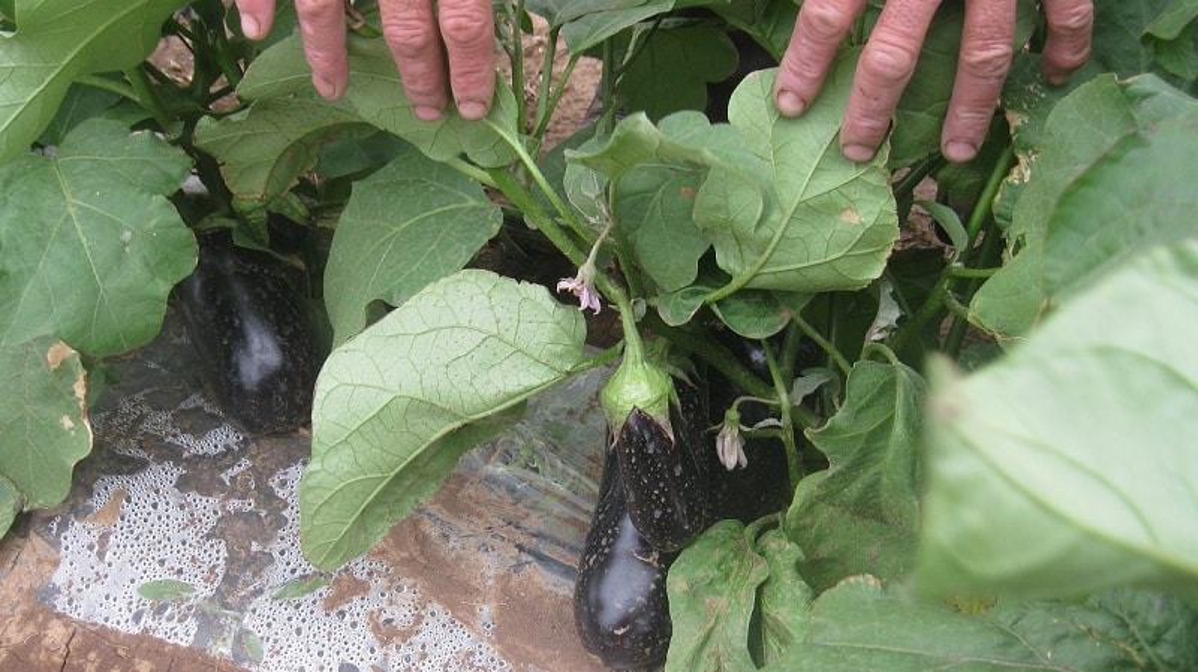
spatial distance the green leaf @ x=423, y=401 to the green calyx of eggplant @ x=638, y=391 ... 8.8 cm
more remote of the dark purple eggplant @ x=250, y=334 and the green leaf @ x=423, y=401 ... the dark purple eggplant
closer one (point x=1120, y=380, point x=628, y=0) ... point x=1120, y=380
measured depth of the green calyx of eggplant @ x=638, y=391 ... 67.5 cm
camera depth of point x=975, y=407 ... 38.5 cm
